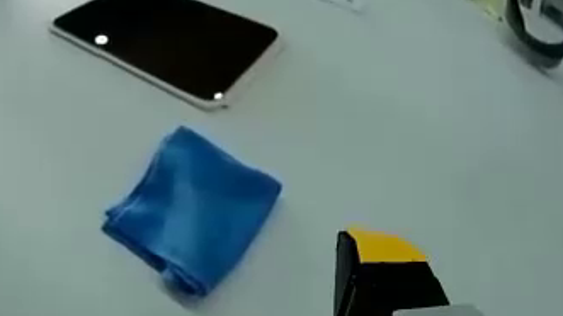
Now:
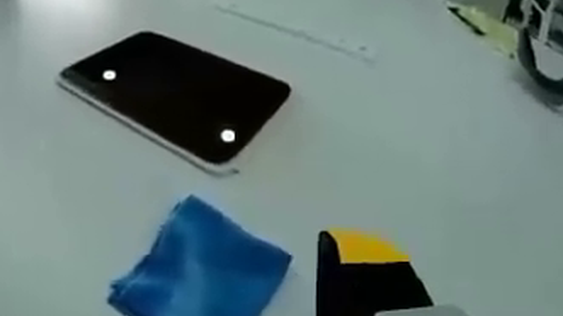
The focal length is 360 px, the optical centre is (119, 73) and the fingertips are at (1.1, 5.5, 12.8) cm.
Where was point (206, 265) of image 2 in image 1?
[199, 192]
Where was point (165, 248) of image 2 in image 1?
[158, 177]
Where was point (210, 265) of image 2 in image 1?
[202, 193]
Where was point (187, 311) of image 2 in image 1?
[182, 237]
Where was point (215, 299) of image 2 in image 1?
[208, 225]
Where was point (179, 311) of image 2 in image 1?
[173, 237]
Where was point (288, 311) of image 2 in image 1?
[281, 239]
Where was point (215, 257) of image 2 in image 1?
[207, 185]
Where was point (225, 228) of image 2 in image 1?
[216, 157]
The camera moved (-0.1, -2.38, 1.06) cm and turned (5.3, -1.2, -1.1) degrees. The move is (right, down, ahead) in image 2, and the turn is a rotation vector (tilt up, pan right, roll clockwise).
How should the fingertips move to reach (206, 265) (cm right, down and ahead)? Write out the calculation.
Same point in image 1: (199, 192)
Lens distortion: too large to triangulate
Depth ≈ 19.5 cm
Right of the camera ≈ 5.4 cm
Down from the camera ≈ 11.9 cm
From the fingertips = (right, down, depth) - fingertips = (5.4, 11.9, 19.5) - (1.1, 5.5, 12.8) = (4.3, 6.4, 6.7) cm
If I closed now, would that point be between the fingertips? no
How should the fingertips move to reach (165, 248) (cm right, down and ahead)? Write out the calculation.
Same point in image 1: (158, 177)
Lens distortion: too large to triangulate
Depth ≈ 21.0 cm
Right of the camera ≈ 3.0 cm
Down from the camera ≈ 11.3 cm
From the fingertips = (right, down, depth) - fingertips = (3.0, 11.3, 21.0) - (1.1, 5.5, 12.8) = (1.9, 5.8, 8.2) cm
If I closed now, would that point be between the fingertips? no
